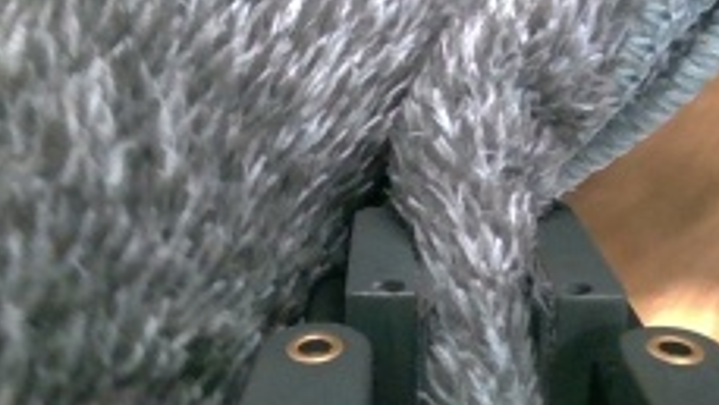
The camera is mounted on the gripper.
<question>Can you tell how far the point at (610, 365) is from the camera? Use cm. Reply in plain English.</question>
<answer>The picture puts the point at (610, 365) at a depth of 7.4cm.</answer>
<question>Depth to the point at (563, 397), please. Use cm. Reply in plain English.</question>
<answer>Relative to the camera, the point at (563, 397) sits at a depth of 8.0cm.</answer>
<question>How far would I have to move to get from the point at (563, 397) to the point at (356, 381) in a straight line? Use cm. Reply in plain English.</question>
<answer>The distance from the point at (563, 397) to the point at (356, 381) is 2.9cm.</answer>
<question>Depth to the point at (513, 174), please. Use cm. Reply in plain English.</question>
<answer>In camera coordinates, the point at (513, 174) has a depth of 9.6cm.</answer>
